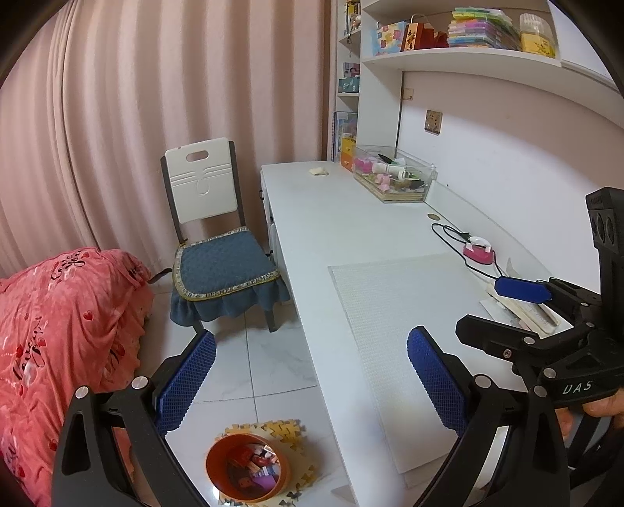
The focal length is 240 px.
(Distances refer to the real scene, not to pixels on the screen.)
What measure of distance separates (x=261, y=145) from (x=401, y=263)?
1.024 m

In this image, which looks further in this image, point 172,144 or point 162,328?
point 162,328

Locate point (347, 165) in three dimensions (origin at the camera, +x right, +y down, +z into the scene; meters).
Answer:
(0.182, -0.491, 1.065)

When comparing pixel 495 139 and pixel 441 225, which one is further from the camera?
pixel 441 225

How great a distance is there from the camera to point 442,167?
0.707 meters

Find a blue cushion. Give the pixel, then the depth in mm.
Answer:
(222, 265), 974 mm

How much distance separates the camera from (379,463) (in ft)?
0.712

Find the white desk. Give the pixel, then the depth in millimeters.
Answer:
[312, 234], 617 millimeters

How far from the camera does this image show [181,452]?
670 millimetres

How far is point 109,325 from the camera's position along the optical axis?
27.91 inches

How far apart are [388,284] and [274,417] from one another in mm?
769

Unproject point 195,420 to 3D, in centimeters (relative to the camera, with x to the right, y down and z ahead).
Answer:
(-49.8, 66.5, 80.3)

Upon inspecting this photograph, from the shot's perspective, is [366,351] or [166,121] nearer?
[366,351]

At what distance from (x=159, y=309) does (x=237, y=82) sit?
1.381 m

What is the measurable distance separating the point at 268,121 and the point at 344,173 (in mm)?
504

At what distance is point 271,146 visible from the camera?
1.177m

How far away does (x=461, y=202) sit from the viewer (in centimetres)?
64.1

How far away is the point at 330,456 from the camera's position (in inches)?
28.50

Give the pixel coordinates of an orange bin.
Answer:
(218, 468)

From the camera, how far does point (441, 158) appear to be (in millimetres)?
699

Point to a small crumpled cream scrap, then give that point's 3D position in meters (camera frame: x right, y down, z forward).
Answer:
[319, 171], at (0.045, -0.423, 0.995)
